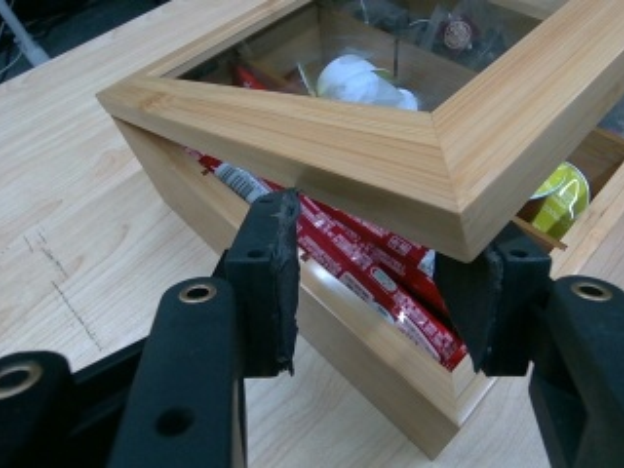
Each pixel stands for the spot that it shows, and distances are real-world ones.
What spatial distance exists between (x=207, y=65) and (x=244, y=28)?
0.112ft

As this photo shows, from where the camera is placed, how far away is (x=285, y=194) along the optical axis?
0.103 m

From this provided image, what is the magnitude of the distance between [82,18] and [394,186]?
219.3 cm

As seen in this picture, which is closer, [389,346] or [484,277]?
[484,277]

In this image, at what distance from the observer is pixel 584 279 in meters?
0.073

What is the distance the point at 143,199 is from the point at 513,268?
27.1 cm

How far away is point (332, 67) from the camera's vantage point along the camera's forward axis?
0.864 ft

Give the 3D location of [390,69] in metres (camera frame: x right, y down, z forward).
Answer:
(0.049, -0.102, 0.259)

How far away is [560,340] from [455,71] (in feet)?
0.654

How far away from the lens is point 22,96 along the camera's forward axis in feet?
1.279

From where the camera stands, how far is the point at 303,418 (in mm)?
201

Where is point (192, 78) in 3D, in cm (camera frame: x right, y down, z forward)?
(-6.9, -9.0, 24.9)

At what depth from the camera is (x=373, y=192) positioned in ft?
0.300

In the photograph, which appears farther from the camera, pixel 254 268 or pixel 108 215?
pixel 108 215

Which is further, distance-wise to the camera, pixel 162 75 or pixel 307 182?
pixel 162 75

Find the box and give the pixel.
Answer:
(355,359)

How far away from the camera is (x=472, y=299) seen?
0.087 metres

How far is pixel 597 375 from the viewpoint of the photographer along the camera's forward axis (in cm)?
5.5
